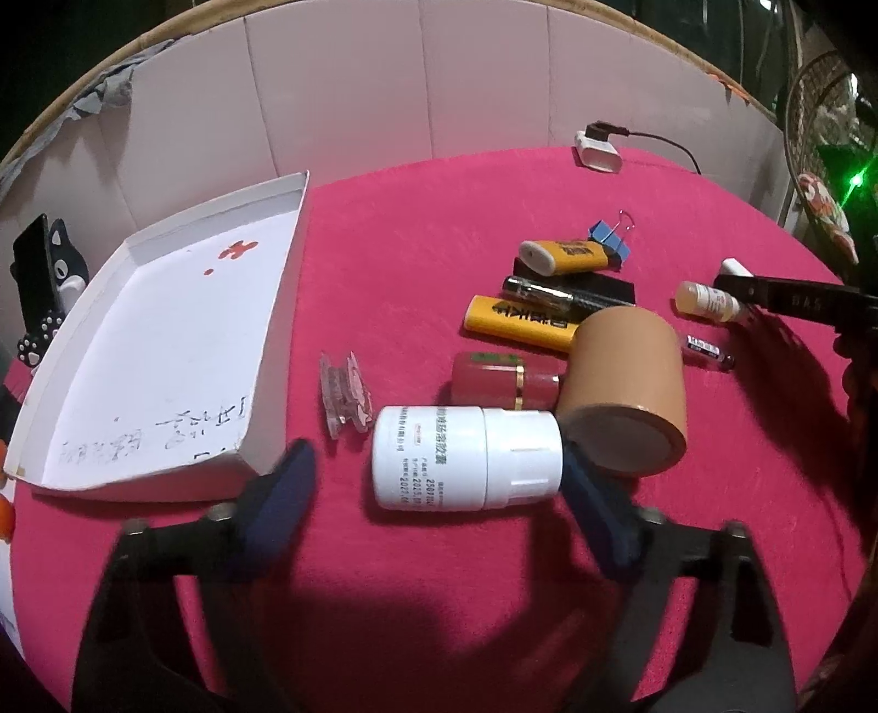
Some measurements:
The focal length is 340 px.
Query: How wide is the white pill bottle near [437, 459], for grasping purposes?
a) 33 mm
b) 53 mm
c) 86 mm
d) 20 mm
Result: a
